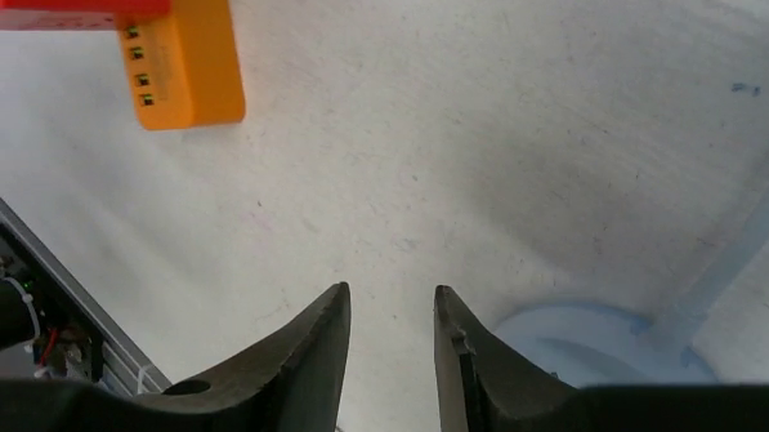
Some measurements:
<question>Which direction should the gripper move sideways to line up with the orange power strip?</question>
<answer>left</answer>
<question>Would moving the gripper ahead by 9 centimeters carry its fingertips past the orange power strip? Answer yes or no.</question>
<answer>no</answer>
